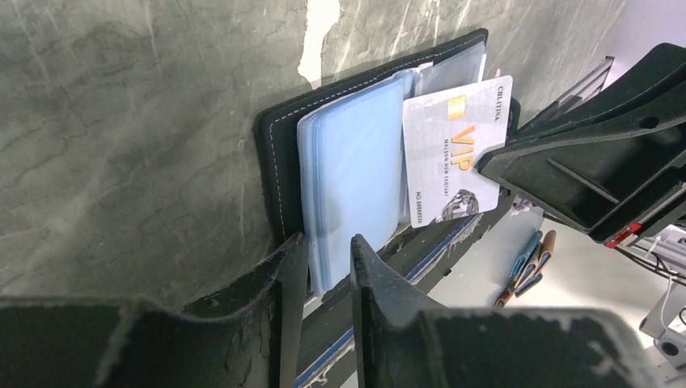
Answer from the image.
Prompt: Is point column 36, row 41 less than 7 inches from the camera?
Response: Yes.

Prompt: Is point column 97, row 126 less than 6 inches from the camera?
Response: Yes.

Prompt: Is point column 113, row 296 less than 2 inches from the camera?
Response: No.

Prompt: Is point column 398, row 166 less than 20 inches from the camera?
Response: Yes.

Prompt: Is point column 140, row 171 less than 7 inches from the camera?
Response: Yes.

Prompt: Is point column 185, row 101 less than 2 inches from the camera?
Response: No.

